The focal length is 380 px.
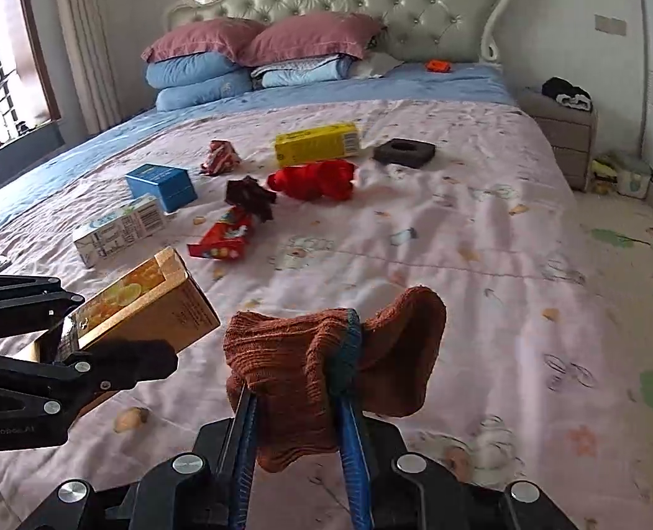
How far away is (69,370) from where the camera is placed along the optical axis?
128mm

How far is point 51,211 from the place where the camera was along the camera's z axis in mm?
597

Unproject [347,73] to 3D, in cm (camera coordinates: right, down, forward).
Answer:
(10.3, -84.0, 152.2)

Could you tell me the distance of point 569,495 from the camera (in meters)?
0.122

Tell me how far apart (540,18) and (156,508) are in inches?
89.18

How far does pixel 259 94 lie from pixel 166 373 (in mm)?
1584

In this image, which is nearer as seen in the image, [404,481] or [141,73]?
[404,481]

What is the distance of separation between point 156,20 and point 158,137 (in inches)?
75.80

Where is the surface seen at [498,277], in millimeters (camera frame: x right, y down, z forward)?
(131, 7, 269)

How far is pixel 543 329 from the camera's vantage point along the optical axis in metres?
0.214

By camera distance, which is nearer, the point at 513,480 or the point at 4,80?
the point at 513,480

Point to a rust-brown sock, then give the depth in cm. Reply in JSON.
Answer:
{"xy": [327, 359], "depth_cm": 11.3}

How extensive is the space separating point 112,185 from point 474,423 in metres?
0.738

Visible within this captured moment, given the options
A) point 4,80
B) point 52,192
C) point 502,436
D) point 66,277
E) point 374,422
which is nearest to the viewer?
point 374,422

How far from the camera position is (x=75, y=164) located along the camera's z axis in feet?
3.613

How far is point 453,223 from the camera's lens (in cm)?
34.2

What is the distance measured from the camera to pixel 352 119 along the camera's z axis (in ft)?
2.378

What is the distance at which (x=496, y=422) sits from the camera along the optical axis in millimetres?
166
